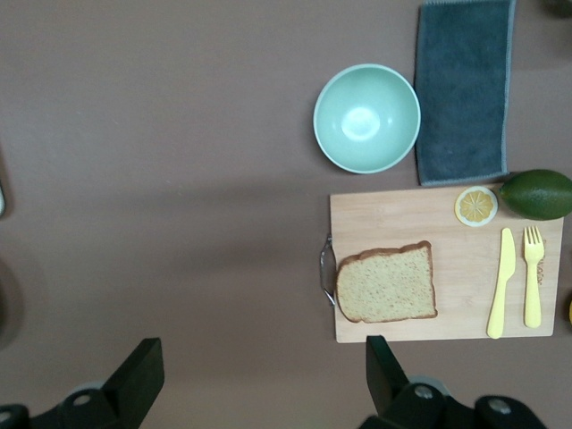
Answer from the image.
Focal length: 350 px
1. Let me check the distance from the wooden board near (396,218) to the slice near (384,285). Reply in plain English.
The estimated distance from the slice near (384,285) to the wooden board near (396,218) is 10.1 centimeters.
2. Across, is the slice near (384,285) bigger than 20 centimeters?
No.
